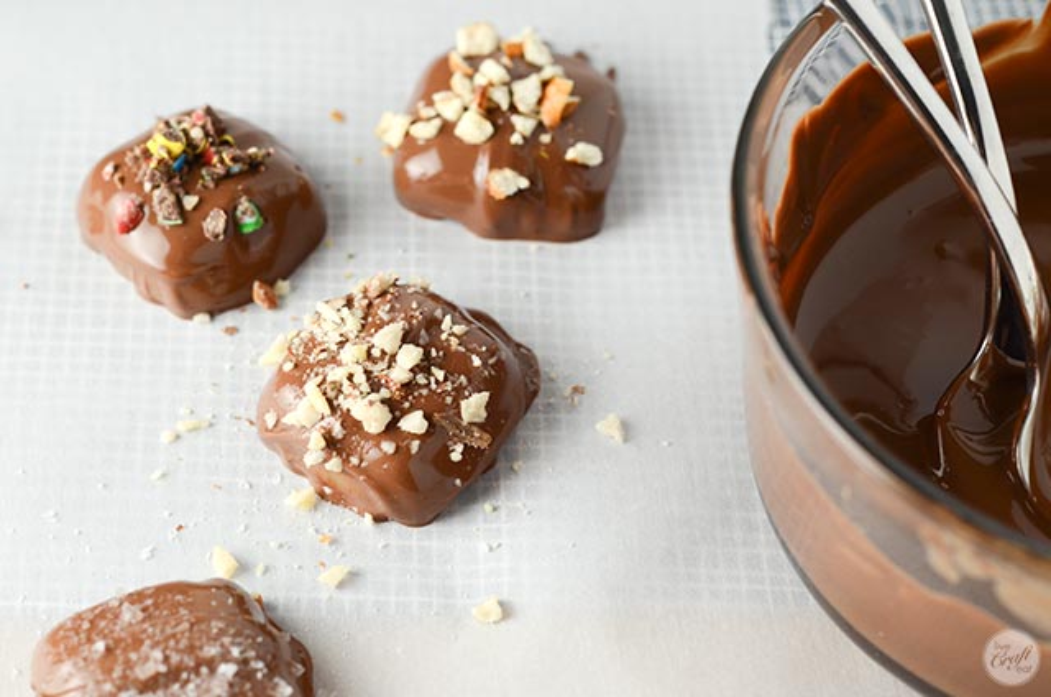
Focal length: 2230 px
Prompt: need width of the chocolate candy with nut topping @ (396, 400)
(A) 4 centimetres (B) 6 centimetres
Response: (A) 4 centimetres

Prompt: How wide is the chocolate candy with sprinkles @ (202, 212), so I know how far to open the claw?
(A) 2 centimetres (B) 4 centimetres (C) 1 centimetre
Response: (B) 4 centimetres

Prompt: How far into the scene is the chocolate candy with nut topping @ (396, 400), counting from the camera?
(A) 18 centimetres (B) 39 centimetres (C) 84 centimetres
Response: (B) 39 centimetres

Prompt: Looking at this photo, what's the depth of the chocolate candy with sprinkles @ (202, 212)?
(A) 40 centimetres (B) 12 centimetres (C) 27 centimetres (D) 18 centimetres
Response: (A) 40 centimetres

